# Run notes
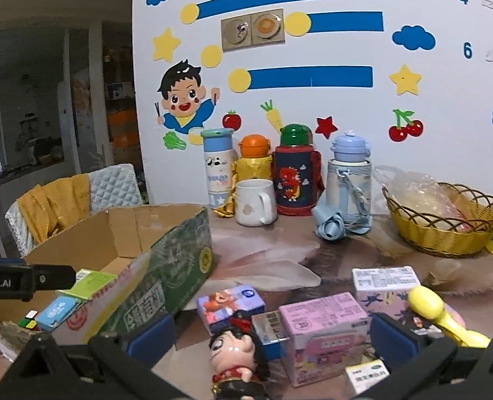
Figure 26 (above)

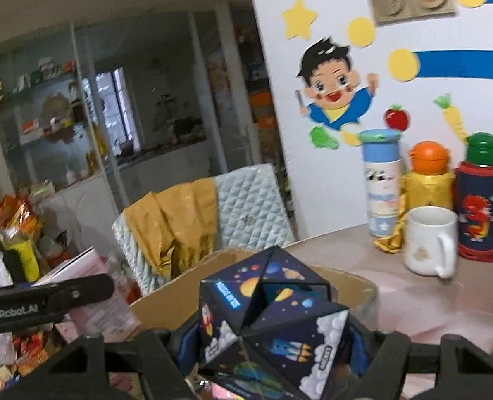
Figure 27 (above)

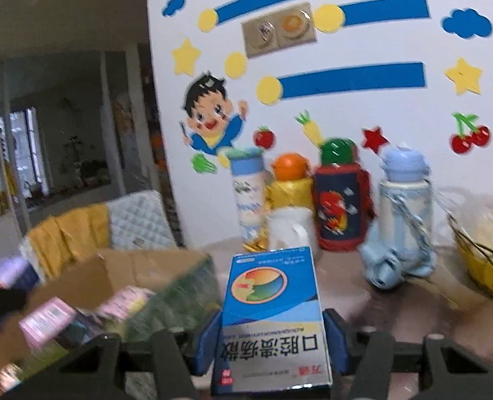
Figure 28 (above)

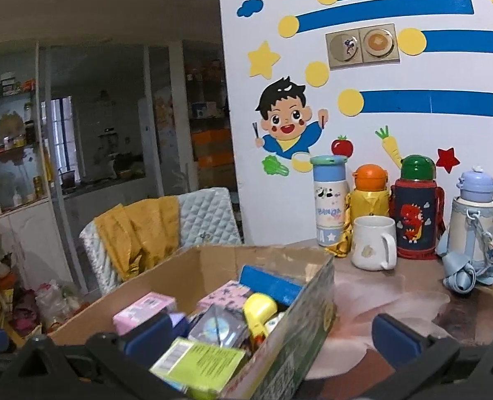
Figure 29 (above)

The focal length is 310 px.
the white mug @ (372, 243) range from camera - 50.0 cm.
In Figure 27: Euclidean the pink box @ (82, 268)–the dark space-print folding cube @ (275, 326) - 16.8 cm.
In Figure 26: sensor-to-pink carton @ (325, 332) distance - 23.1 cm.
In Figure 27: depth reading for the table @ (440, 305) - 32.7 cm.
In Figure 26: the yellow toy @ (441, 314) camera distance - 21.6 cm.
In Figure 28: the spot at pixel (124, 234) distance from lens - 73.0 cm.
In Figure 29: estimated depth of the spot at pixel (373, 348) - 31.2 cm.
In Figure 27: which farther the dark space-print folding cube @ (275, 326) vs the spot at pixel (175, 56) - The spot at pixel (175, 56).
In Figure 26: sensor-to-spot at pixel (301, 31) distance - 64.2 cm.
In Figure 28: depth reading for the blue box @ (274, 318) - 13.0 cm.
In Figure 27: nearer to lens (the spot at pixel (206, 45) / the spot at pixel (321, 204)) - The spot at pixel (321, 204).
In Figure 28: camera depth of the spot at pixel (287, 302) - 13.8 cm.
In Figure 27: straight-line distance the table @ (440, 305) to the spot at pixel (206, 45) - 307.7 cm.
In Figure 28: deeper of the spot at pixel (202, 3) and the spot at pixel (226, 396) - The spot at pixel (202, 3).
